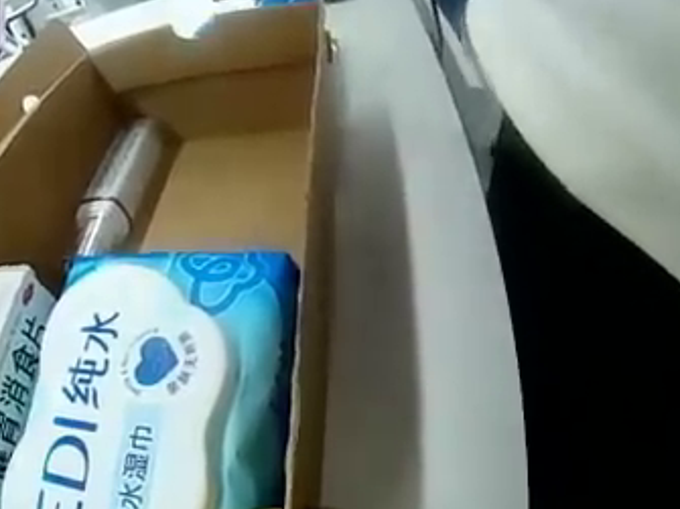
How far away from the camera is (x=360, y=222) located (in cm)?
23.4

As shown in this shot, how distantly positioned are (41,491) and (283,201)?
0.19 metres

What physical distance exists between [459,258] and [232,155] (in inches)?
6.21

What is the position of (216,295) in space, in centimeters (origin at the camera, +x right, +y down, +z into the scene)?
(-4.2, 1.3, 14.3)

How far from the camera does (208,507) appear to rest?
95 mm

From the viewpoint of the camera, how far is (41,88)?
244 mm

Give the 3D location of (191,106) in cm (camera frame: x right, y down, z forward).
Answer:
(-9.6, -10.4, 26.9)

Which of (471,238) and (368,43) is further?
(368,43)

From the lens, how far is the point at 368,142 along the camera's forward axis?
276 mm

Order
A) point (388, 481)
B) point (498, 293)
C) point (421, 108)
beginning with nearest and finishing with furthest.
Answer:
point (388, 481)
point (498, 293)
point (421, 108)

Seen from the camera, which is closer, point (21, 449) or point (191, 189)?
point (21, 449)

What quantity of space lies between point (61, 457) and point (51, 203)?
0.15 meters

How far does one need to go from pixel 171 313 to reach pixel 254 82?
7.18 inches

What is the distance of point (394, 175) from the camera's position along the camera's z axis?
0.26m

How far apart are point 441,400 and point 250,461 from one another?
0.09m

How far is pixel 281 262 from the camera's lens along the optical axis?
0.15 metres

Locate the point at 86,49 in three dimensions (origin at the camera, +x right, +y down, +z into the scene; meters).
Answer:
(-0.161, -0.146, 0.228)

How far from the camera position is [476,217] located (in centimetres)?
23.1

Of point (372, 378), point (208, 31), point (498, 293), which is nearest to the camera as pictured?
point (372, 378)

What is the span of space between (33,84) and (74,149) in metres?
0.10

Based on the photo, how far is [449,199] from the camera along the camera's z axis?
9.46 inches

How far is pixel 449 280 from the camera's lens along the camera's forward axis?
0.680 feet

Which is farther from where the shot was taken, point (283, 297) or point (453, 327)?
point (453, 327)
